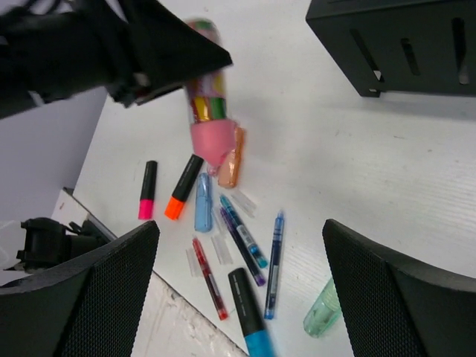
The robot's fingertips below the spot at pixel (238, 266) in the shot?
No.
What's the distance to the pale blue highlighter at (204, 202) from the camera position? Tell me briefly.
Approximately 41.0 cm.
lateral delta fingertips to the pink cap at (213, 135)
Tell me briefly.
Roughly 2.6 cm left.
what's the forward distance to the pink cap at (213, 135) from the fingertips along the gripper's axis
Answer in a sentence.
I'd say 11.9 cm.
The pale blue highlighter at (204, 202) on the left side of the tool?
Yes.
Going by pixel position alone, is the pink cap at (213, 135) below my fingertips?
No.
